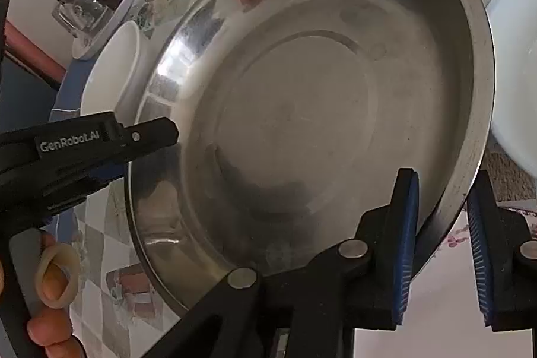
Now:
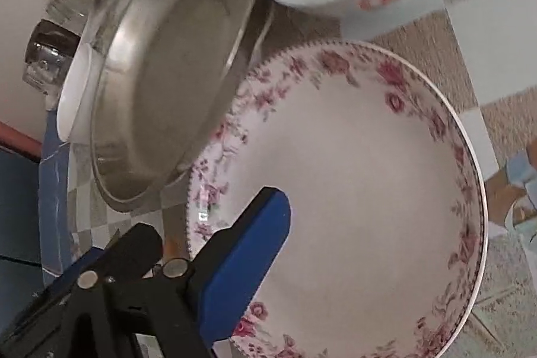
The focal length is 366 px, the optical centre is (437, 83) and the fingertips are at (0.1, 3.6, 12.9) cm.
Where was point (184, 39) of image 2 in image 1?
[284, 81]
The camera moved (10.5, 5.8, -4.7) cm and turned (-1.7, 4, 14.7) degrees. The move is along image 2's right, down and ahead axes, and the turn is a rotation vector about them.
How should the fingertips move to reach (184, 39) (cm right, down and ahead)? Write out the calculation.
In image 1: (284, 81)
Lens distortion: too large to triangulate
Depth by eye: about 23.7 cm
Right of the camera: about -20.1 cm
Down from the camera: about -3.5 cm
From the fingertips = (right, down, depth) - fingertips = (-20.1, -3.5, 23.7) - (0.1, 3.6, 12.9) = (-20.2, -7.1, 10.8) cm
Would closing now pinch that exact spot? no
